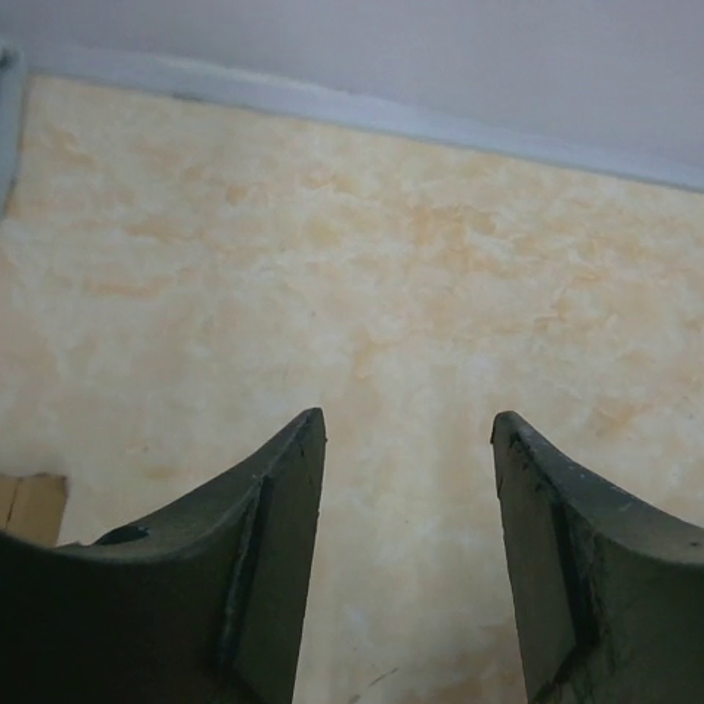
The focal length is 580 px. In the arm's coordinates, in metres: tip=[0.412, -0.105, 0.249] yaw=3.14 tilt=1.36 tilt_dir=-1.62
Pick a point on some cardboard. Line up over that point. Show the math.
Cardboard: at (25, 506)
Spot straight below the gripper: (328, 557)
Offset right in the picture ≈ -0.154 m
Offset up in the picture ≈ 0.009 m
Picture right, in the arm's axes = (cos(yaw), sin(yaw)) = (cos(3.14), sin(3.14)) = (-1.000, 0.002)
Picture up, in the arm's axes = (-sin(yaw), cos(yaw)) = (-0.002, -1.000)
Move = offset right · picture right + offset up · picture up = -0.154 · (-1.000, 0.002) + 0.009 · (-0.002, -1.000) = (0.154, -0.009) m
Goal = tip + move = (0.412, -0.105) + (0.154, -0.009) = (0.566, -0.114) m
Distance to move = √(0.154² + (-0.009)²) = 0.154 m
Lined up before the move (within 0.02 m)? 0.154 ≥ 0.02, so no
